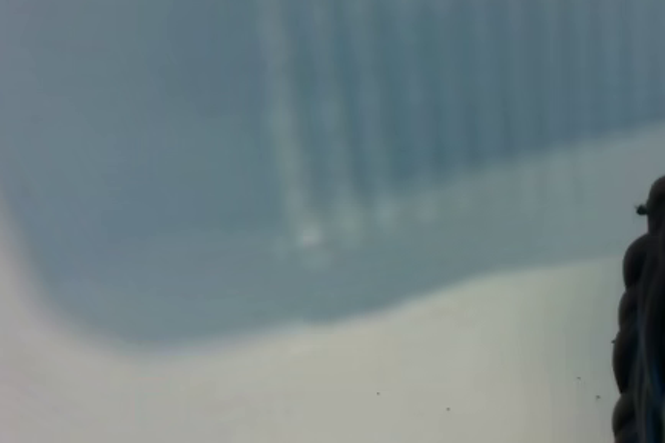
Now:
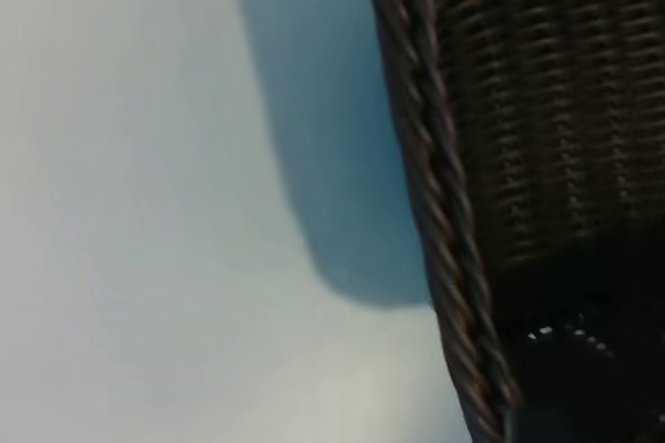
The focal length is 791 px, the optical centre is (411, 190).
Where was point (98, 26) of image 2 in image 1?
out of view
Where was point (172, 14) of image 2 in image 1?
out of view
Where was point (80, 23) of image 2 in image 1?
out of view
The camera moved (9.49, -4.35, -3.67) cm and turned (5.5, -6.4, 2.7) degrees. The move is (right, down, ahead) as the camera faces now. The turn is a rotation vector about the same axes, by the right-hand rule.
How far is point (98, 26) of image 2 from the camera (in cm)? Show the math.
In image 1: out of view, so can't triangulate
Estimated depth ≈ 24.1 cm
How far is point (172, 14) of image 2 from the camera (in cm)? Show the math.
In image 1: out of view, so can't triangulate
Estimated depth ≈ 24.6 cm
